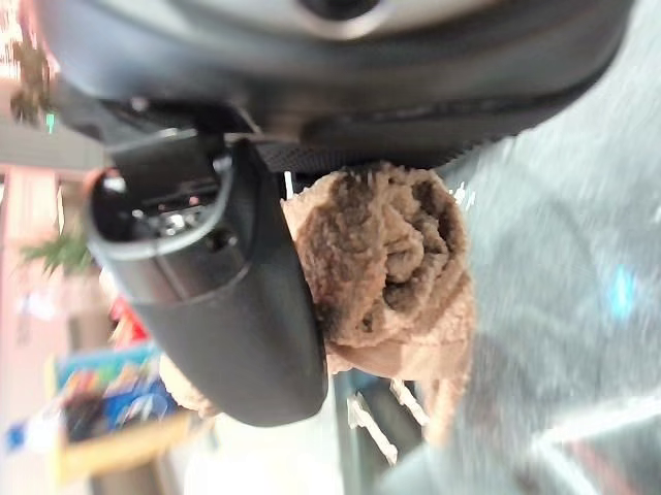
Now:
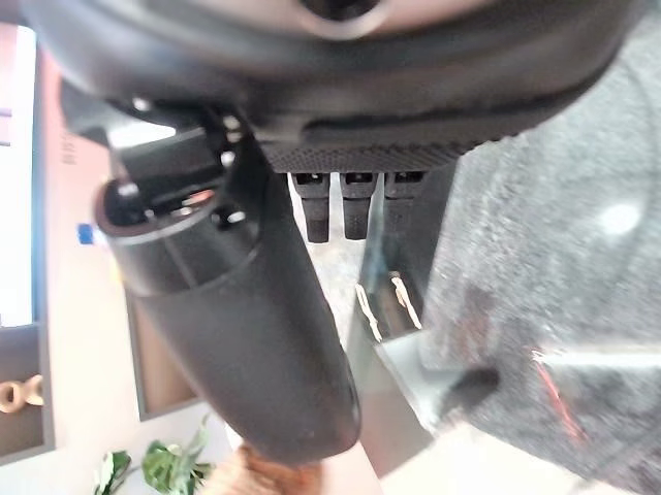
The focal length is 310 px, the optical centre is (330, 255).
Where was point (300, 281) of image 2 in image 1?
on the gripper
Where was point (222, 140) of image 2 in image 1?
on the gripper
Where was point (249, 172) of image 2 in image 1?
on the gripper
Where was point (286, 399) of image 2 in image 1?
moved
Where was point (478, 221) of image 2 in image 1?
hidden
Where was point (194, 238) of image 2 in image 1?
moved
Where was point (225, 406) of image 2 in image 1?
on the gripper
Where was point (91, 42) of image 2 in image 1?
on the gripper
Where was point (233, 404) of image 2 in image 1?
on the gripper
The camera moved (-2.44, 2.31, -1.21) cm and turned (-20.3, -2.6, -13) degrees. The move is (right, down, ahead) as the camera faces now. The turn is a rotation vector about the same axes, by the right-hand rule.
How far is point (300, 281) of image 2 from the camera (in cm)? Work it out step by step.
Match in image 1: it moves with the camera, so can't triangulate
Depth ≈ 6.8 cm
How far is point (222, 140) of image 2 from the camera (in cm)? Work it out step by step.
Match in image 1: it moves with the camera, so can't triangulate
Depth ≈ 5.0 cm
